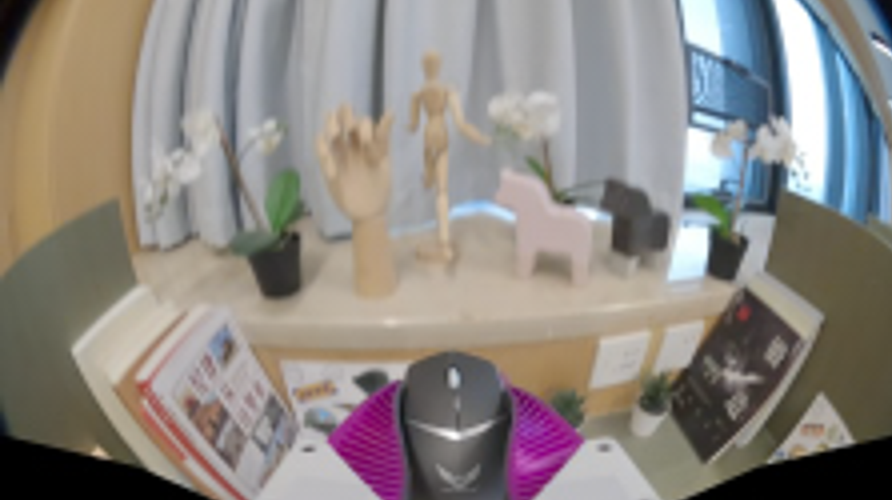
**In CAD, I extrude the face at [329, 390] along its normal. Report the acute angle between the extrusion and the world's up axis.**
roughly 80°

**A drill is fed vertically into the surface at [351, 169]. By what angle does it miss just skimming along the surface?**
roughly 7°

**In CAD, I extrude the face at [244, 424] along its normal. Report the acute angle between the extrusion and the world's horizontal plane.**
roughly 13°

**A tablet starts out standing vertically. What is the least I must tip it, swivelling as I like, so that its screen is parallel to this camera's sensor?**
roughly 22°

